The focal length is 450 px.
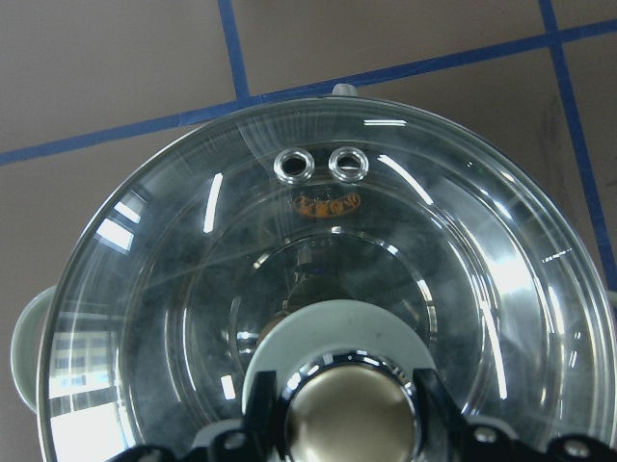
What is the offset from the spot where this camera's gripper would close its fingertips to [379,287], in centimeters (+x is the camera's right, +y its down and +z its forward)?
(2.7, -2.6, 9.7)

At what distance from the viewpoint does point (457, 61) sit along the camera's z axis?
13.36 inches

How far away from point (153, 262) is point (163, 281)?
1.1 centimetres

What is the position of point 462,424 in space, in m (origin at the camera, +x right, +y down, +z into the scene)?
(0.039, 0.052, 0.117)

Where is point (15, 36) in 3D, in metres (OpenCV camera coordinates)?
(-0.228, -0.147, 0.337)

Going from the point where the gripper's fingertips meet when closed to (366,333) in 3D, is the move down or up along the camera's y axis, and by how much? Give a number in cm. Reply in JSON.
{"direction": "up", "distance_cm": 2.2}

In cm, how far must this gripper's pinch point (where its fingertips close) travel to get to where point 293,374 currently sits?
2.7

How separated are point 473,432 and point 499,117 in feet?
0.923

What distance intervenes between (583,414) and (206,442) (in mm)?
167

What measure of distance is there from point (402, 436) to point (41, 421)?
0.481 ft

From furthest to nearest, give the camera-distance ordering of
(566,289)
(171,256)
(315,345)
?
(171,256)
(566,289)
(315,345)

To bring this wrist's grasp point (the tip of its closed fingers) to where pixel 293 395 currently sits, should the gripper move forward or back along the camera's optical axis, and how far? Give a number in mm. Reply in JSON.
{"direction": "back", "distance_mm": 22}

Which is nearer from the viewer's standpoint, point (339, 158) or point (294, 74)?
point (339, 158)

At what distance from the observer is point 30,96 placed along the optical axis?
0.335m

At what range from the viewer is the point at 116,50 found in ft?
1.107

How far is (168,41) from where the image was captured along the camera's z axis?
1.109ft

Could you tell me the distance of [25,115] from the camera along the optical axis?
33.5 centimetres

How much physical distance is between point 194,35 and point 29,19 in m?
0.127

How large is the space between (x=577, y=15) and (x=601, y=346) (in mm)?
277

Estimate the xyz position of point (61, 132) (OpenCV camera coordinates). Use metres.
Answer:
(-0.191, -0.072, 0.334)

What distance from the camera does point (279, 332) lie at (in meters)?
0.162

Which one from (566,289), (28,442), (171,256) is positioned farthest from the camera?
(28,442)

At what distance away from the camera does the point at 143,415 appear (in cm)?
20.9

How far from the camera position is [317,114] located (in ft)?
0.648

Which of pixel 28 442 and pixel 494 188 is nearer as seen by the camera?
pixel 494 188

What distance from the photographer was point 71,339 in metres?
0.187

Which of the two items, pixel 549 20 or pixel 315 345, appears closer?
pixel 315 345
